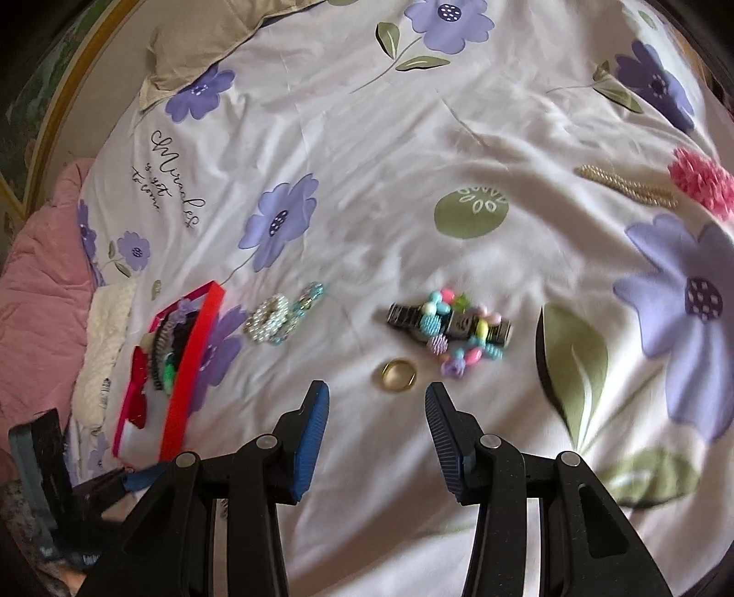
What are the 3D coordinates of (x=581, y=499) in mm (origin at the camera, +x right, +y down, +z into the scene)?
(57, 51, 48)

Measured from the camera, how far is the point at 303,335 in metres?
0.243

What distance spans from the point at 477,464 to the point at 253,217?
18.33 inches

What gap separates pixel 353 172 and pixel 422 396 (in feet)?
1.011

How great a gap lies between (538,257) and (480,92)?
33.6 cm

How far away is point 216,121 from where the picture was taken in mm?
385

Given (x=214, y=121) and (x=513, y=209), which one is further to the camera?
(x=214, y=121)

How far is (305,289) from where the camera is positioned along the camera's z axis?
11.11 inches

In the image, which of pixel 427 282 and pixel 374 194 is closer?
pixel 427 282

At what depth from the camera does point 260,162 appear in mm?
432

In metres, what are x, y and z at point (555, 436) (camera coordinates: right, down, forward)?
(0.080, 0.054, 0.097)

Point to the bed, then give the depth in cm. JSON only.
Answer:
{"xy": [367, 161], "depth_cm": 34.2}

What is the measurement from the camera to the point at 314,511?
0.449 feet

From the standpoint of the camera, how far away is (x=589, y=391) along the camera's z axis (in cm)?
10.1

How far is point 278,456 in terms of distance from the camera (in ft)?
0.240

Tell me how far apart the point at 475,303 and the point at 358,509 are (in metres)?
0.148

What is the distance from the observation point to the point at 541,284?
0.540ft

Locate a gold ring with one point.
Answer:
(398,375)
